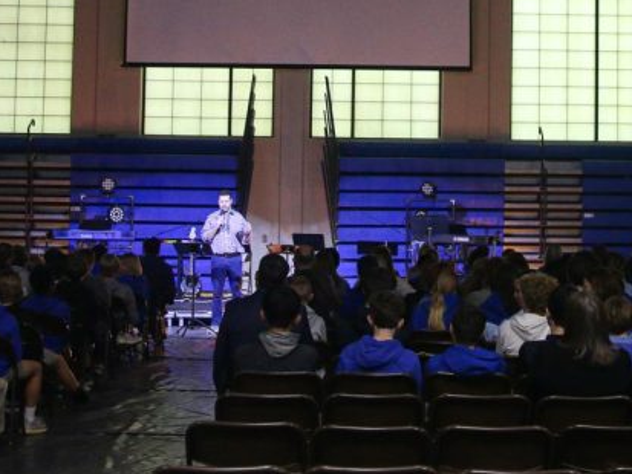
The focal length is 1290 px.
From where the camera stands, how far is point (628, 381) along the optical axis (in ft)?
19.4

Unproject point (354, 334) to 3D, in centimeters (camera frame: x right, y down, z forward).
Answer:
(26, 65, 877)

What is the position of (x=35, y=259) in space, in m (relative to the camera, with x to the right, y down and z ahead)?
(-2.73, 0.21, 12.74)

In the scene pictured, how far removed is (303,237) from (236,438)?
11.8 meters

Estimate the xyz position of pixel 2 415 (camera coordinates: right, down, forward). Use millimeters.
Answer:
(-2102, 1190, 8815)

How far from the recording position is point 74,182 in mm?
18590

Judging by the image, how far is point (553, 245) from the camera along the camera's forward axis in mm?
17528

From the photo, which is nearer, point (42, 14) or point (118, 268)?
point (118, 268)

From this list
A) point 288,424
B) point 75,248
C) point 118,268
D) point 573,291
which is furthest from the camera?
point 75,248

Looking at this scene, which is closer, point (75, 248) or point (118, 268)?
point (118, 268)

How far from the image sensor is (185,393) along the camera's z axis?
11.4 m

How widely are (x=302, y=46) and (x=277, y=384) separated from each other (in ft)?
37.7

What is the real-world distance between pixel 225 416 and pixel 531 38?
1434cm

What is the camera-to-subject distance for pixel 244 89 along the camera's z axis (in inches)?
758

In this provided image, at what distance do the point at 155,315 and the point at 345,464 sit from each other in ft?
30.5

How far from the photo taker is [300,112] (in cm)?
1899

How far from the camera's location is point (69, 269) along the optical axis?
11.5 meters

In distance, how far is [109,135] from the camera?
61.8ft

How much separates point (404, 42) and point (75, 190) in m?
5.18

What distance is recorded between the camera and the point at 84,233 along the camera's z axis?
60.1 feet

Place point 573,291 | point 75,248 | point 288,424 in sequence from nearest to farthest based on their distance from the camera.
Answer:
1. point 288,424
2. point 573,291
3. point 75,248

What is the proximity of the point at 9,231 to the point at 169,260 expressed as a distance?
2.36m
